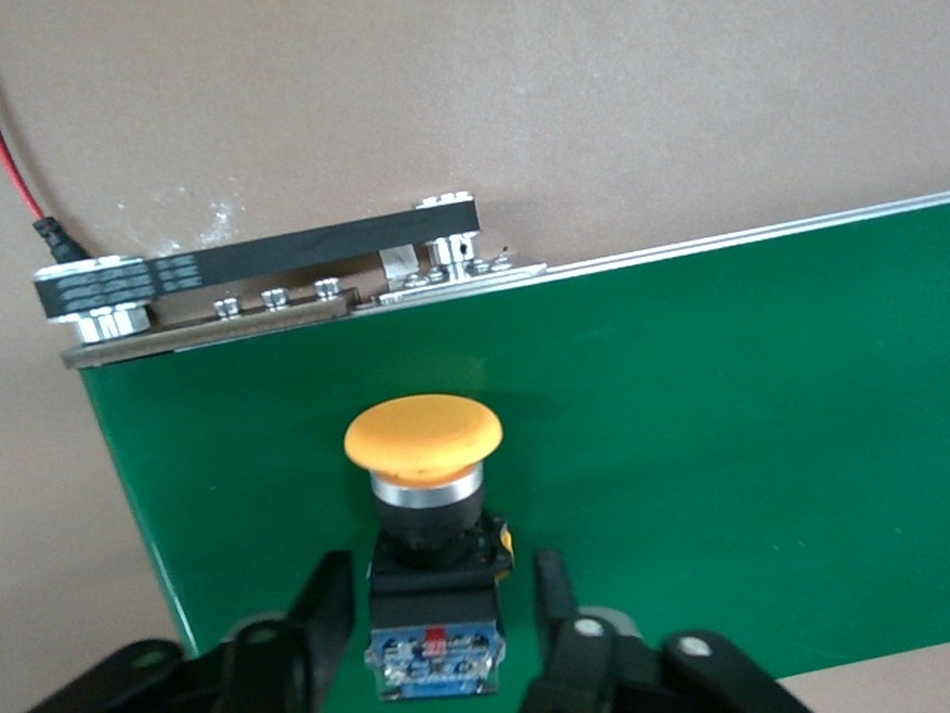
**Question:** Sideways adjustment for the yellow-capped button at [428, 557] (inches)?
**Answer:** 0.1 inches left

